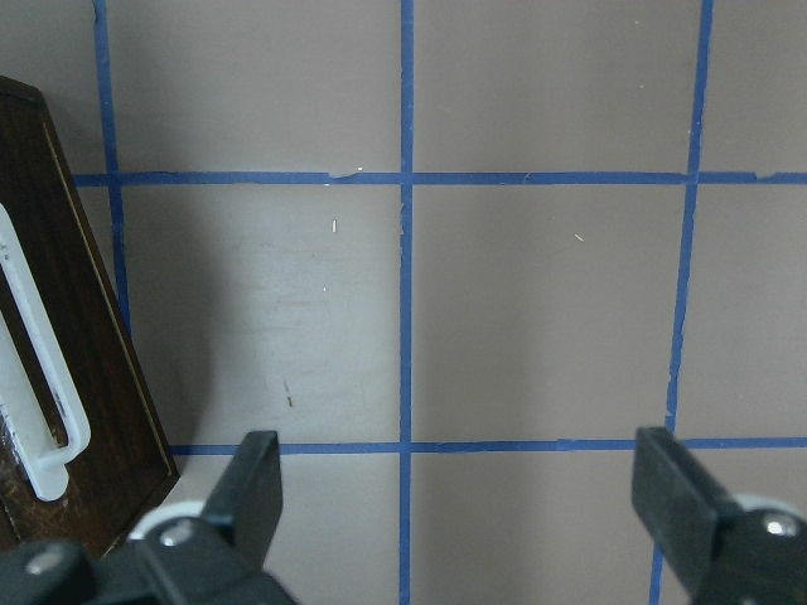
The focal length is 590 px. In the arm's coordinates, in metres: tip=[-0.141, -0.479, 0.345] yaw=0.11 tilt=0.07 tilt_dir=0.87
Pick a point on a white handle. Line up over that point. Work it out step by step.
White handle: pixel (43, 460)
Spot straight below the gripper: (417, 282)
Offset right in the image ≈ -0.228 m
Offset up in the image ≈ -0.080 m
Image right, in the arm's axes = (cos(yaw), sin(yaw)) = (cos(0.11), sin(0.11)) = (0.994, 0.110)
Image up, in the arm's axes = (-sin(yaw), cos(yaw)) = (-0.110, 0.994)
Move = offset right · image right + offset up · image up = -0.228 · (0.994, 0.110) + (-0.080) · (-0.110, 0.994) = (-0.218, -0.105) m
New position = tip + move = (-0.141, -0.479) + (-0.218, -0.105) = (-0.359, -0.584) m
Distance to move = √((-0.218)² + (-0.105)²) = 0.242 m
Lined up before the move (within 0.02 m)? 0.242 ≥ 0.02, so no
